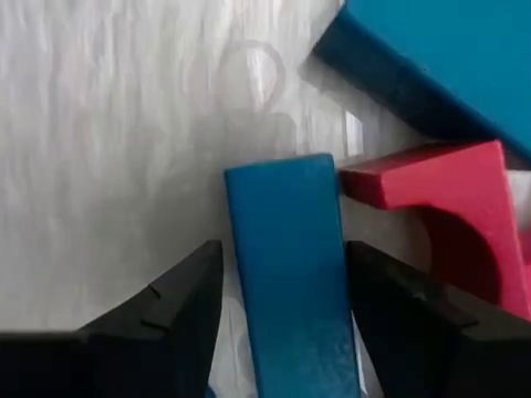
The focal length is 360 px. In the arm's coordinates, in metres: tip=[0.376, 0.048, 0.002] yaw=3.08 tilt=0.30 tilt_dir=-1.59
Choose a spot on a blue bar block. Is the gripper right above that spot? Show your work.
Blue bar block: at (289, 265)
Going straight down, the gripper lands at: (282, 260)
Error right in the image ~ 0.000 m
Error up in the image ~ 0.003 m
Image right, in the arm's axes = (cos(yaw), sin(yaw)) = (cos(3.08), sin(3.08)) = (-0.998, 0.062)
Image up, in the arm's axes = (-sin(yaw), cos(yaw)) = (-0.062, -0.998)
Move = error right * image right + error up * image up = 0.000 * (-0.998, 0.062) + 0.003 * (-0.062, -0.998) = (0.000, -0.003) m
Goal = tip + move = (0.376, 0.048) + (0.000, -0.003) = (0.376, 0.045) m
Distance to move = sqrt(0.000**2 + (-0.003)**2) = 0.003 m
Lined up (within 0.02 m)? 0.003 < 0.02, so yes
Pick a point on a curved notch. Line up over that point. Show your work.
Curved notch: at (451, 211)
Going straight down, the gripper lands at: (282, 260)
Error right in the image ~ 0.036 m
Error up in the image ~ 0.018 m
Image right, in the arm's axes = (cos(yaw), sin(yaw)) = (cos(3.08), sin(3.08)) = (-0.998, 0.062)
Image up, in the arm's axes = (-sin(yaw), cos(yaw)) = (-0.062, -0.998)
Move = error right * image right + error up * image up = 0.036 * (-0.998, 0.062) + 0.018 * (-0.062, -0.998) = (-0.037, -0.016) m
Goal = tip + move = (0.376, 0.048) + (-0.037, -0.016) = (0.339, 0.032) m
Distance to move = sqrt((-0.037)**2 + (-0.016)**2) = 0.040 m
Lined up to begin with (within 0.02 m)? 0.040 >= 0.02, so no
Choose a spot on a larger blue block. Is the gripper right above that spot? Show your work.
Larger blue block: at (457, 67)
Going straight down, the gripper lands at: (282, 260)
Error right in the image ~ 0.036 m
Error up in the image ~ 0.050 m
Image right, in the arm's axes = (cos(yaw), sin(yaw)) = (cos(3.08), sin(3.08)) = (-0.998, 0.062)
Image up, in the arm's axes = (-sin(yaw), cos(yaw)) = (-0.062, -0.998)
Move = error right * image right + error up * image up = 0.036 * (-0.998, 0.062) + 0.050 * (-0.062, -0.998) = (-0.039, -0.048) m
Goal = tip + move = (0.376, 0.048) + (-0.039, -0.048) = (0.337, 0.000) m
Distance to move = sqrt((-0.039)**2 + (-0.048)**2) = 0.062 m
Lined up (within 0.02 m)? 0.062 >= 0.02, so no
